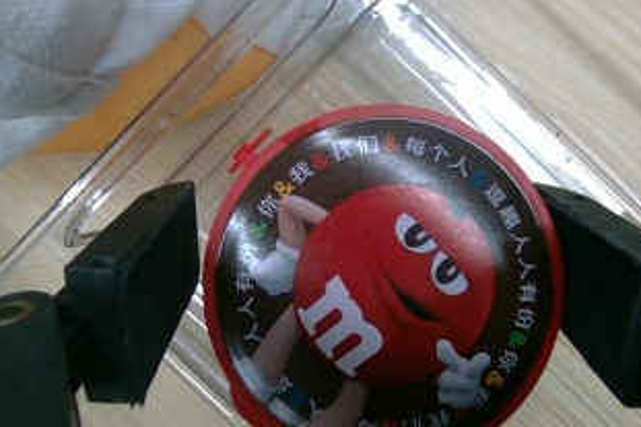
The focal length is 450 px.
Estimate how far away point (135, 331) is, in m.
0.07
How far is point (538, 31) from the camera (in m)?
0.16
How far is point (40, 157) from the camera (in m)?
0.16
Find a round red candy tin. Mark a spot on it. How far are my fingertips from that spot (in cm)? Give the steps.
Where the fingertips would meet: pixel (352, 205), depth ≈ 11.2 cm
Round red candy tin: pixel (380, 281), depth ≈ 6.8 cm
Ahead = object depth − fingertip depth = 6.8 − 11.2 = -4.4 cm
Right of the fingertips ≈ 0.1 cm
Down from the fingertips ≈ 0.9 cm
Total distance = √(ahead² + right² + down²) = √((-4.4)² + 0.1² + 0.9²) = 4.5 cm
